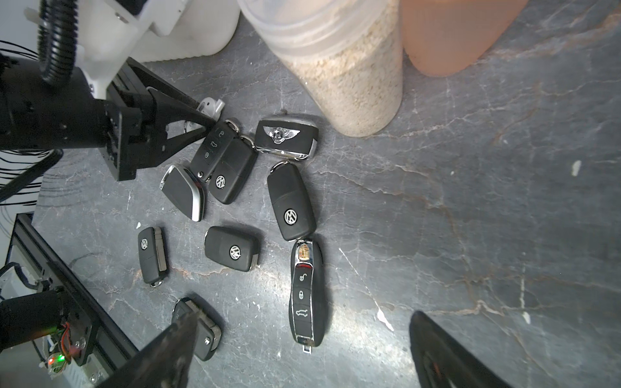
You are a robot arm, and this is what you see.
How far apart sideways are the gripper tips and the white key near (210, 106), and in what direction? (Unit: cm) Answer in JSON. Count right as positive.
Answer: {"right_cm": -11.0}
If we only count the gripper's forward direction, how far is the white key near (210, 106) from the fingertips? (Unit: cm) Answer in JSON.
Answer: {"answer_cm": 20.3}
